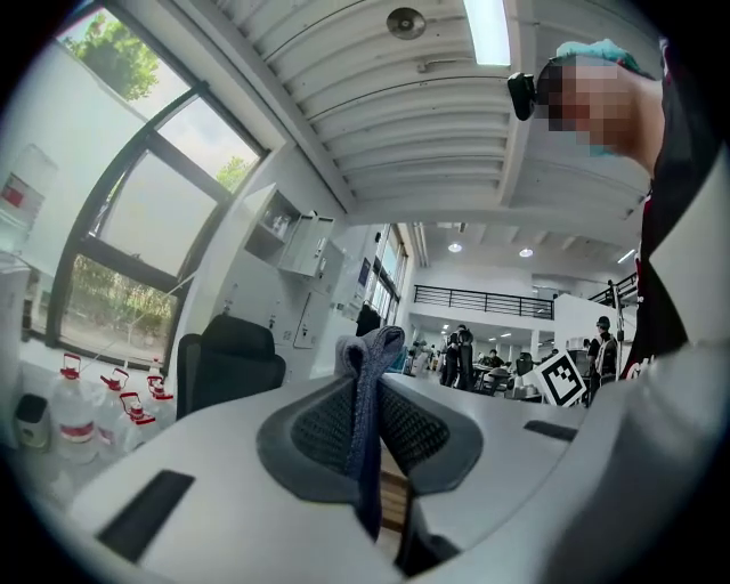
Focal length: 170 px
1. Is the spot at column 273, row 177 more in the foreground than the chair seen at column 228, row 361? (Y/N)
N
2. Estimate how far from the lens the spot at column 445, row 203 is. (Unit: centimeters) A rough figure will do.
Roughly 180 centimeters.
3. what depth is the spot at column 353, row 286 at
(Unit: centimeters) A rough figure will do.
I'd say 286 centimeters.
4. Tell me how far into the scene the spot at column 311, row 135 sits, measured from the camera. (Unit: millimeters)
Close to 1418 millimeters.
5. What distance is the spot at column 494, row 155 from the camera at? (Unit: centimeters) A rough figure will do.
Around 120 centimeters.
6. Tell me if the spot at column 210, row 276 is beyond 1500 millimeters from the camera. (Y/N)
N
